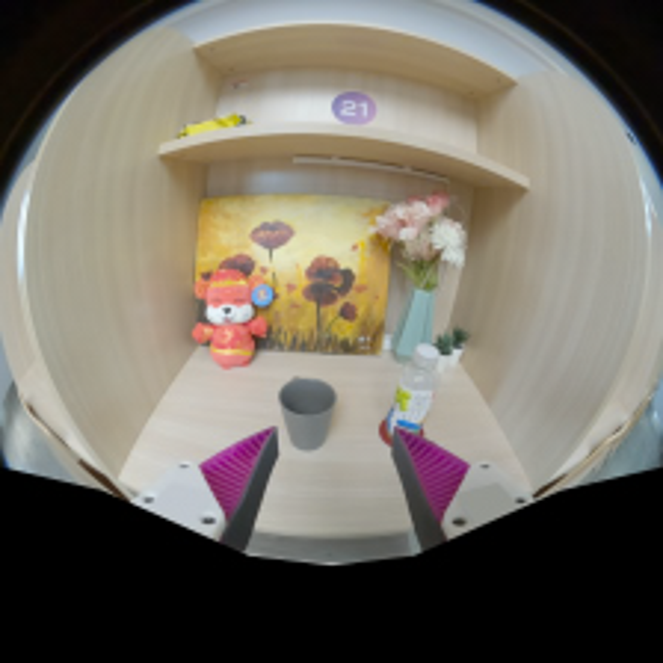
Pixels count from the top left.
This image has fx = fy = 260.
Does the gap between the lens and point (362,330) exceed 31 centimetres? Yep
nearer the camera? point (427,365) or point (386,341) Point (427,365)
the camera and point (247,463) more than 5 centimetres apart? Yep
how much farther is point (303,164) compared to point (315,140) 18.3 centimetres
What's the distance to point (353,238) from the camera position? 59.6 centimetres
